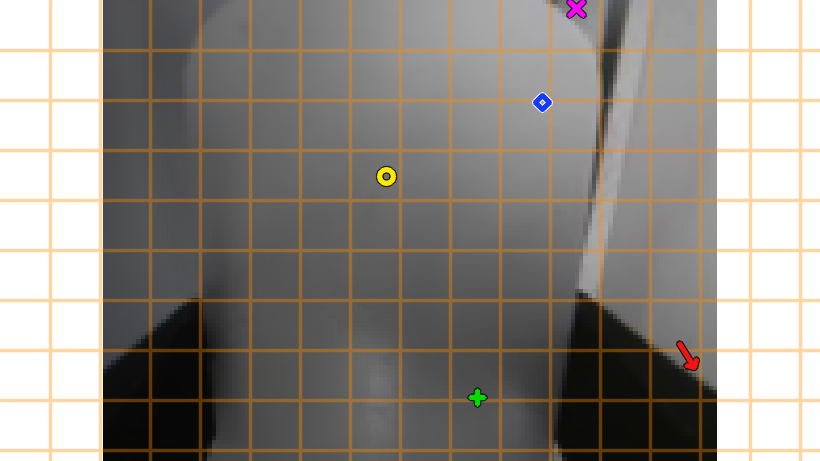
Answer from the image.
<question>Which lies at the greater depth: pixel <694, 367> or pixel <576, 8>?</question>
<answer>pixel <694, 367></answer>
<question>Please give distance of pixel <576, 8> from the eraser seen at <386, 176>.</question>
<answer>57 millimetres</answer>
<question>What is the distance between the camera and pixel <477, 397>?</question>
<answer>104 millimetres</answer>
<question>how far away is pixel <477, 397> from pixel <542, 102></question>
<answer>48 millimetres</answer>
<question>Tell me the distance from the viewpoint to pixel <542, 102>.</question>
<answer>90 millimetres</answer>
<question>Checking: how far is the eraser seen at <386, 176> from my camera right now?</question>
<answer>92 millimetres</answer>
